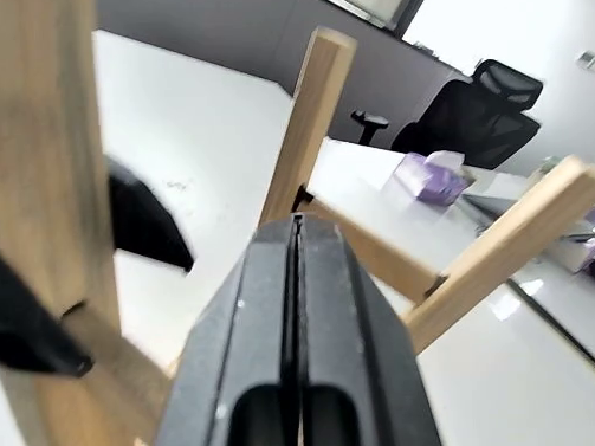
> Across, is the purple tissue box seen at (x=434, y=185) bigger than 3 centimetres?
Yep
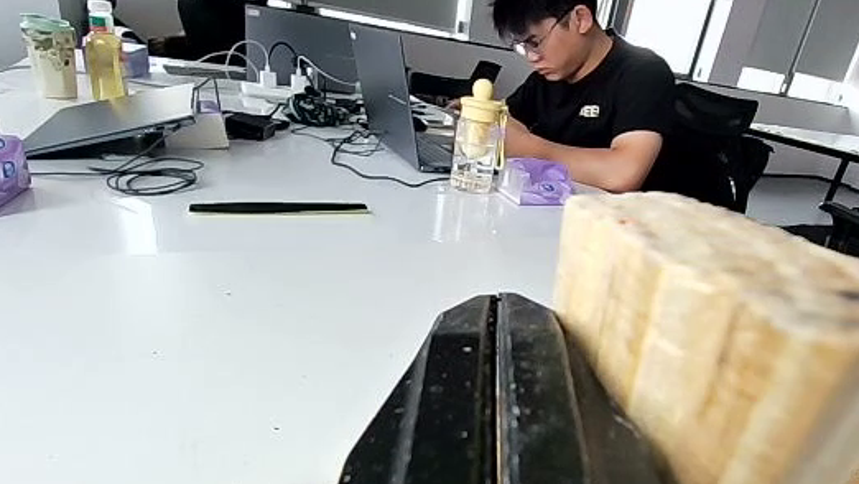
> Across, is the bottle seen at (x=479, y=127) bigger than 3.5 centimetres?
Yep
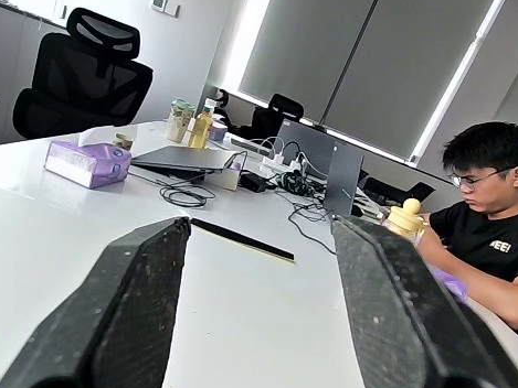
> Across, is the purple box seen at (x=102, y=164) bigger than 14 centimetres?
Nope
